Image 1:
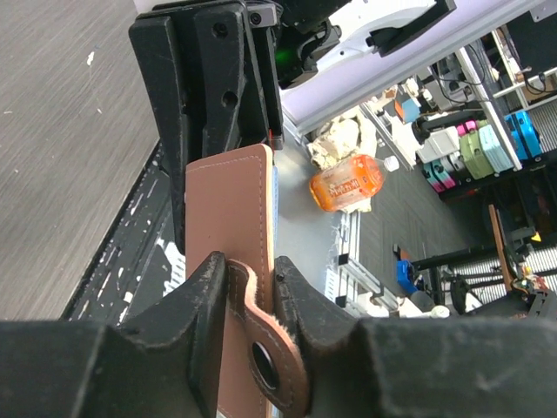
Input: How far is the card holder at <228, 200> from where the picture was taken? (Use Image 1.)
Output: Depth: 5.6 inches.
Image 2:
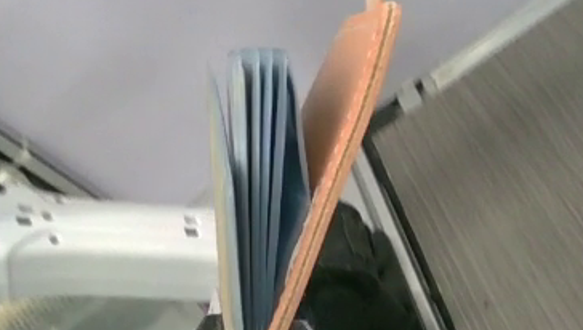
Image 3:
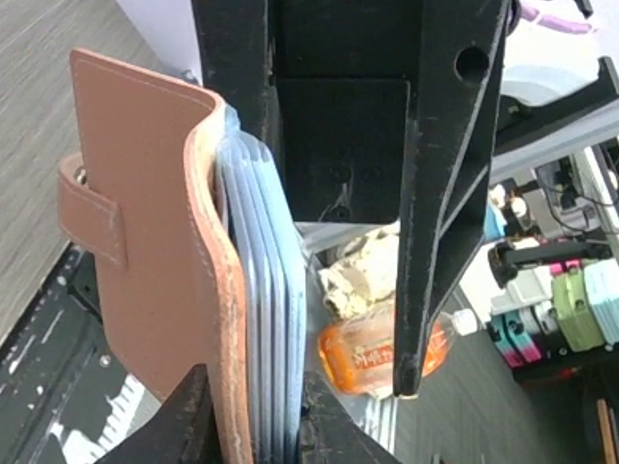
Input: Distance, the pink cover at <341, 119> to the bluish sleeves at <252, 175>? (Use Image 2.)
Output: Straight line: 0.7 inches.
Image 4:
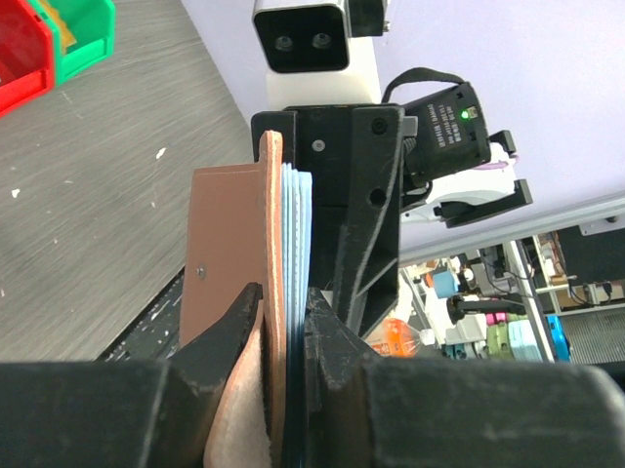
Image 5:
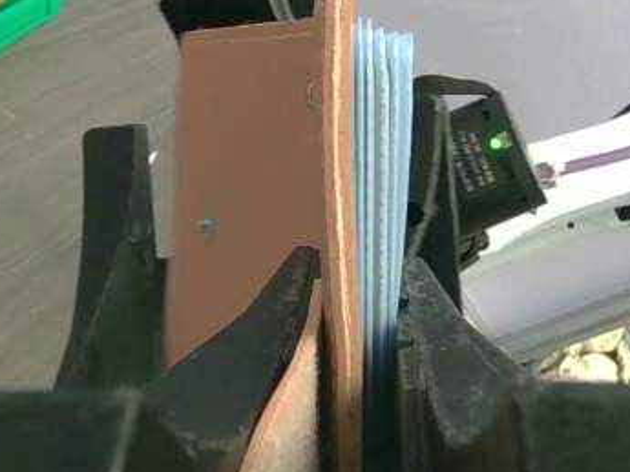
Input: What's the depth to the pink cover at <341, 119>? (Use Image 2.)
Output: Close to 4.4 inches.
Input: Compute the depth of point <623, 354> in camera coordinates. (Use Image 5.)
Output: Roughly 41.8 inches from the viewpoint.
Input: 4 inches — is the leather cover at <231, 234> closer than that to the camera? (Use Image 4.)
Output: No
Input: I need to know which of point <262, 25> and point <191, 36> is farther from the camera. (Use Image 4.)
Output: Point <191, 36> is the farther one.
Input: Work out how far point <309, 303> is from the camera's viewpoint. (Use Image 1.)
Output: The depth is 3.6 inches.
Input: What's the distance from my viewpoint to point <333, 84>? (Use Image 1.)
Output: About 34.5 inches from the camera.
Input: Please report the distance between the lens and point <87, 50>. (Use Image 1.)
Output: About 21.7 inches from the camera.
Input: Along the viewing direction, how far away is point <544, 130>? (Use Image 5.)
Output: Roughly 33.7 inches from the viewpoint.
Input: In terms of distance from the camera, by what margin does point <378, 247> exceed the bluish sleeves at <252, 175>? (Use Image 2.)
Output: Just about 19.8 inches.
